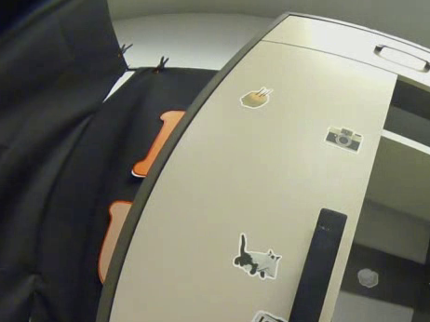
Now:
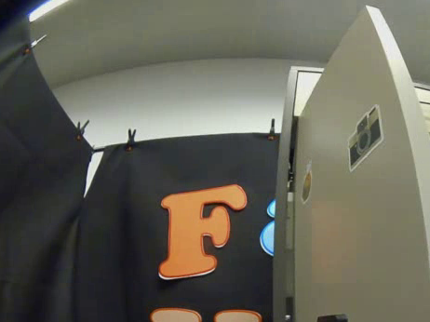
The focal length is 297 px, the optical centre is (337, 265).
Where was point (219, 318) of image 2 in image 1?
hidden
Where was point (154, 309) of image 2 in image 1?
[115, 201]
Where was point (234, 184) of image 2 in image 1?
hidden
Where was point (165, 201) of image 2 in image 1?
[164, 115]
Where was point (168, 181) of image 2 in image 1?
[174, 102]
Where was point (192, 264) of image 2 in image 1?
hidden
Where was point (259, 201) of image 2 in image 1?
hidden
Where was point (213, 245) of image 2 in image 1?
hidden
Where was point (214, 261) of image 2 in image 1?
hidden
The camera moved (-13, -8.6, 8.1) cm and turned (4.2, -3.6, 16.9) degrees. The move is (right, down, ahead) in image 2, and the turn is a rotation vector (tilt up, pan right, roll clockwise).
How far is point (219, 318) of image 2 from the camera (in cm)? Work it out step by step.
In image 1: hidden, so can't triangulate
Depth by eye ≈ 54.7 cm
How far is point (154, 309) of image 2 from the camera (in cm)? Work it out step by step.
In image 1: (115, 201)
Lens distortion: too large to triangulate
Depth by eye ≈ 54.2 cm
